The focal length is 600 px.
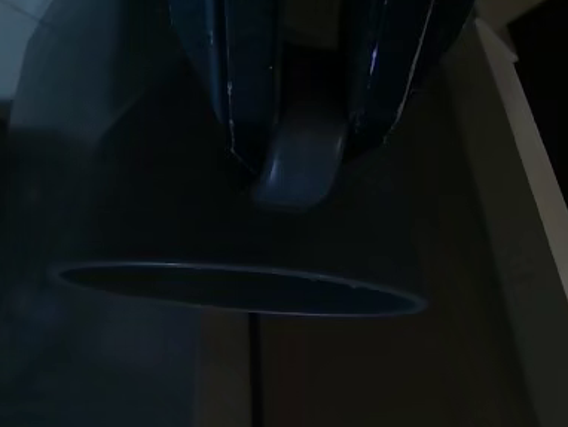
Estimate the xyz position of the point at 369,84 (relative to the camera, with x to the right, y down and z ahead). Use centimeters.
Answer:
(1.2, -1.8, 8.3)

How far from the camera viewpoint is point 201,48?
7.5cm

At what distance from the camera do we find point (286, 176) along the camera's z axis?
0.294 ft

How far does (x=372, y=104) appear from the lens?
0.282 ft

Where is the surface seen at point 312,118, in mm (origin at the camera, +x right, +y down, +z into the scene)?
(4, -14, 86)

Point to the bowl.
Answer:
[278, 240]

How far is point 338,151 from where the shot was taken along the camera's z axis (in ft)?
0.294

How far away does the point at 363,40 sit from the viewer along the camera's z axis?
7.7 cm

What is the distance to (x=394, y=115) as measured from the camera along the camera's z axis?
0.089 meters

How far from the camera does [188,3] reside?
0.072m

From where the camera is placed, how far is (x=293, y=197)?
0.094m
